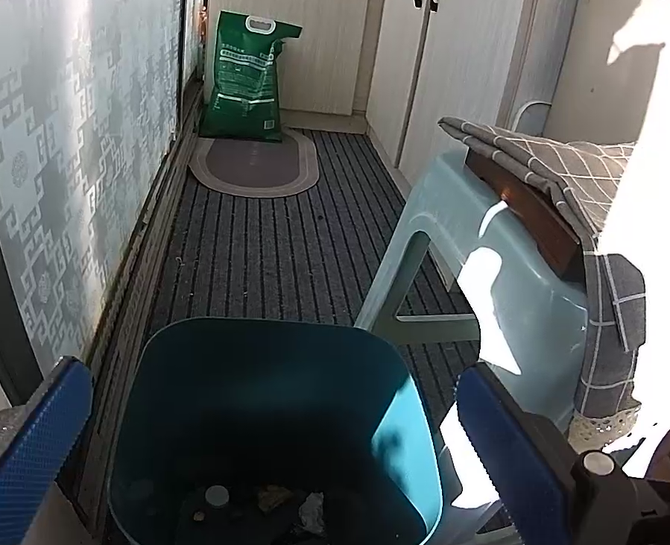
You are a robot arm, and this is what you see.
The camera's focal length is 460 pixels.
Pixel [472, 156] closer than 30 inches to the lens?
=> yes
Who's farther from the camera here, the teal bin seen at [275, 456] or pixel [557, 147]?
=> teal bin seen at [275, 456]
